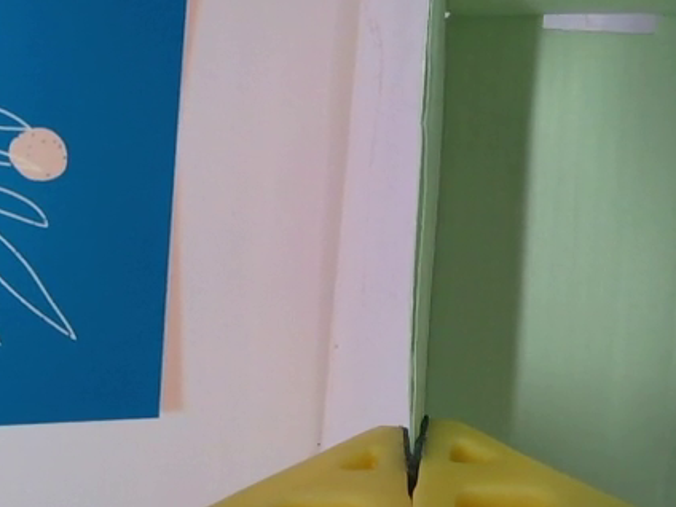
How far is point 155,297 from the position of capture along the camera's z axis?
1.567 feet

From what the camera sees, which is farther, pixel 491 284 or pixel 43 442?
pixel 43 442

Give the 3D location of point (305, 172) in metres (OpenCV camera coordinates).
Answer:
(-0.024, -0.063, 0.491)

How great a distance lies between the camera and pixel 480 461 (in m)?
0.080

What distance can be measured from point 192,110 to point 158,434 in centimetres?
24.3

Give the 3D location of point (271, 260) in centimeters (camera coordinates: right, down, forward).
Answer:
(-5.0, 0.5, 49.4)

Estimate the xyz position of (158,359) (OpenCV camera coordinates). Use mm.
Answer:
(-131, 78, 484)

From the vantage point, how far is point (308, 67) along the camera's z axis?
0.480 meters

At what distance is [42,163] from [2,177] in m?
0.026

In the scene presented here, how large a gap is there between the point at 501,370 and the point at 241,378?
40.1 centimetres

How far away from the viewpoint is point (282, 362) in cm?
50.7

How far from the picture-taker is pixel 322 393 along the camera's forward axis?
1.696 feet

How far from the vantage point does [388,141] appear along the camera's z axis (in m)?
0.400

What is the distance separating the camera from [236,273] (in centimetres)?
48.9

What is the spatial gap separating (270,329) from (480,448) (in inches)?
16.81

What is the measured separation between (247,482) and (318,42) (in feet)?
1.145

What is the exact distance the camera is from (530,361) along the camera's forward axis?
0.394 feet

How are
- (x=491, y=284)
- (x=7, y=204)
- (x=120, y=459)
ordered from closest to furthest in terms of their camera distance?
1. (x=491, y=284)
2. (x=7, y=204)
3. (x=120, y=459)

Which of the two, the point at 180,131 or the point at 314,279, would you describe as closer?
the point at 180,131

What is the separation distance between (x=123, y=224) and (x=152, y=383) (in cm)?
12.0

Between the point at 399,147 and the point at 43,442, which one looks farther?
the point at 43,442

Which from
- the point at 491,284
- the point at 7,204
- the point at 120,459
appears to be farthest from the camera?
the point at 120,459

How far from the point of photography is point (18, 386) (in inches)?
18.25
